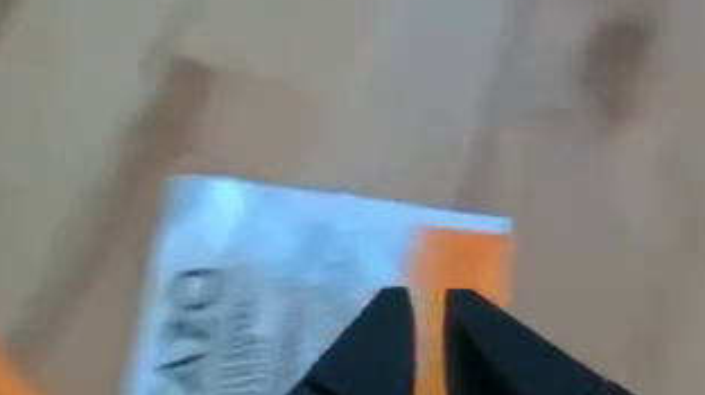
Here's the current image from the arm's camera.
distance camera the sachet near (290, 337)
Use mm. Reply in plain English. 167 mm or so.
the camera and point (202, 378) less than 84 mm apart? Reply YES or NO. NO
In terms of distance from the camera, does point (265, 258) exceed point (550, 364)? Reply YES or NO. YES
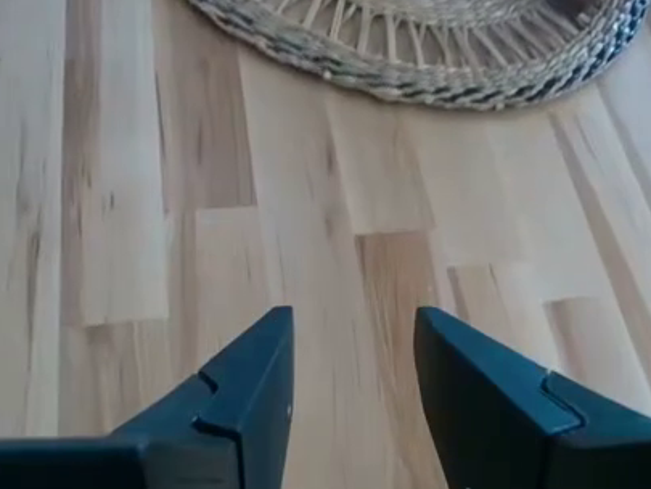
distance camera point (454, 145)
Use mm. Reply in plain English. 286 mm or so.
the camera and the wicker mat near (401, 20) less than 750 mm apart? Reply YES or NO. YES
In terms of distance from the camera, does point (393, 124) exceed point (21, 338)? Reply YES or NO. YES
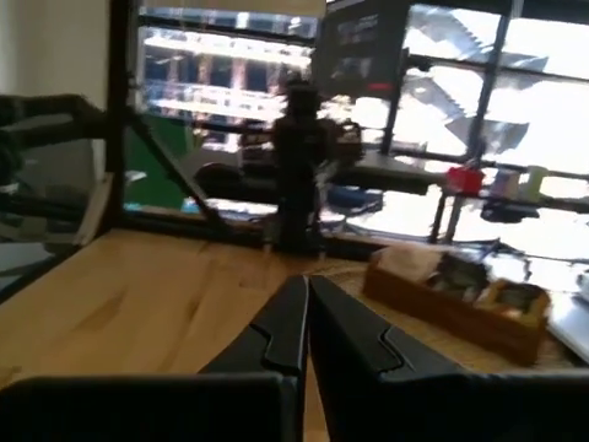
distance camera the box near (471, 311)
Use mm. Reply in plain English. 530 mm or so.
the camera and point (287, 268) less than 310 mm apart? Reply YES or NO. NO
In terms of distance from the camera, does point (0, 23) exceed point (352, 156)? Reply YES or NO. YES
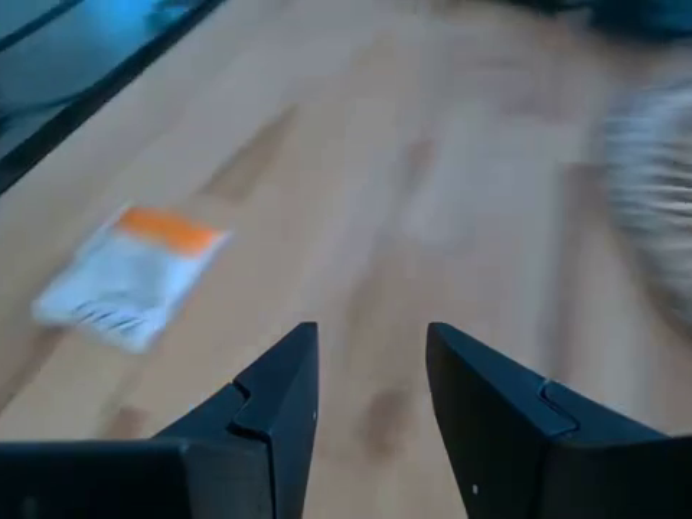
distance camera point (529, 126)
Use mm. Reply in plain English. 349 mm or so.
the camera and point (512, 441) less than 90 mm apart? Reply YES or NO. YES
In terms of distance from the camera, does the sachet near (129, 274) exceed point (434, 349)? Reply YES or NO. YES
